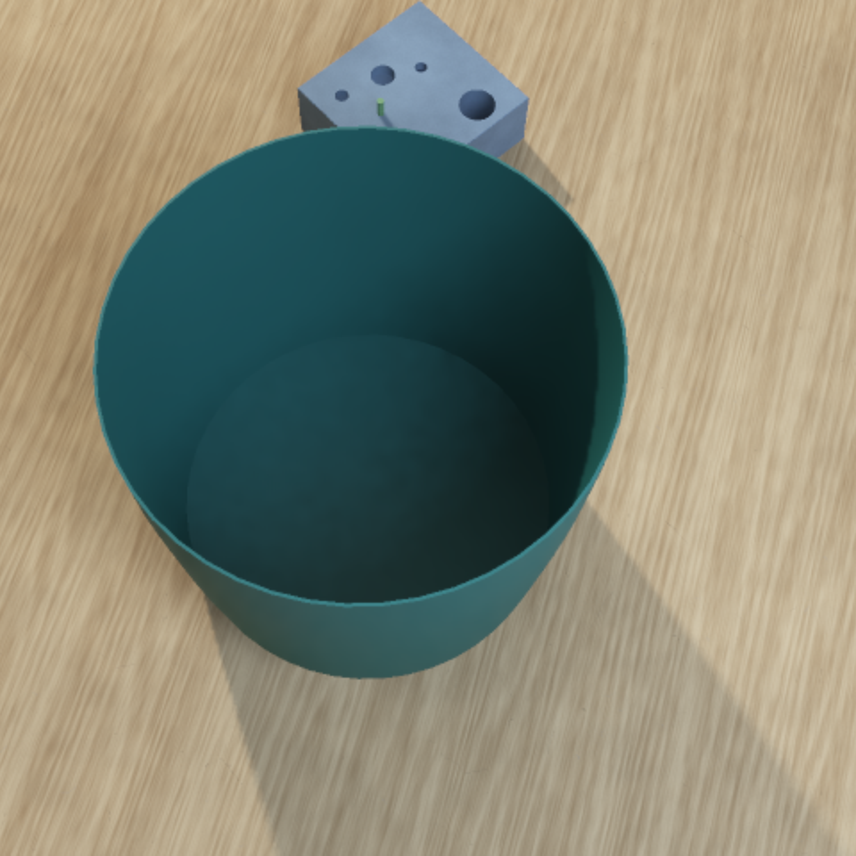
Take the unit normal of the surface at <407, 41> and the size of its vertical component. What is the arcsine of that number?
90°
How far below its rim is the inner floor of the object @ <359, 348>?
197 millimeters
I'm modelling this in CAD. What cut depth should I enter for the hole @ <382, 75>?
9 millimeters
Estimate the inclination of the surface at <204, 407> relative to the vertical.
7°
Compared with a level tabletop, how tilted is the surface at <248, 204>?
87°
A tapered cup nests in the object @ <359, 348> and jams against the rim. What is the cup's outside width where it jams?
248 millimeters
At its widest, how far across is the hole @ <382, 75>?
16 millimeters
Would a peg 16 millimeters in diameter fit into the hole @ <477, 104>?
yes
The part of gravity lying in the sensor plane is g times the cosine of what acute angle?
67°
